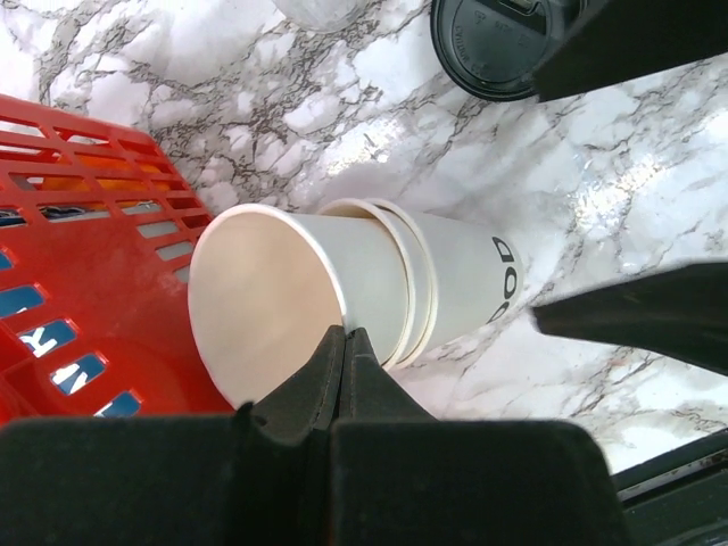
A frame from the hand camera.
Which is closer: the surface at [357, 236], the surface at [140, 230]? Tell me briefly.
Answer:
The surface at [357, 236], it seems.
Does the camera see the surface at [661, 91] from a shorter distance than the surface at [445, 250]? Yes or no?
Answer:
No
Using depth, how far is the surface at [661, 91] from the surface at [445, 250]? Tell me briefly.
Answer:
About 19.3 centimetres, straight-line.
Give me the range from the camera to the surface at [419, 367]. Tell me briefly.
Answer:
Approximately 35.4 centimetres.
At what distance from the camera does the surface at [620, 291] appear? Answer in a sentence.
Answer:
I'd estimate 10.4 centimetres.
